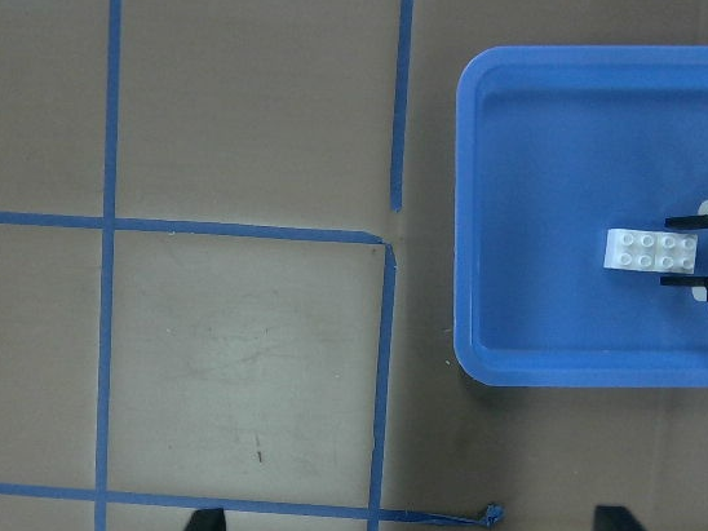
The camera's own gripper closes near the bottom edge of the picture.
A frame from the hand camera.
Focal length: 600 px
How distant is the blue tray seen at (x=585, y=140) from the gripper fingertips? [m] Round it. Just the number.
0.42

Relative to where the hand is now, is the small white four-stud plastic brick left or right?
right

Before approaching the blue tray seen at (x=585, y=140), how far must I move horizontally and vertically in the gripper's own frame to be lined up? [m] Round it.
right by 0.17, up by 0.15

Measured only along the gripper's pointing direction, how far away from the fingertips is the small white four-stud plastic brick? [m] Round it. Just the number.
0.33

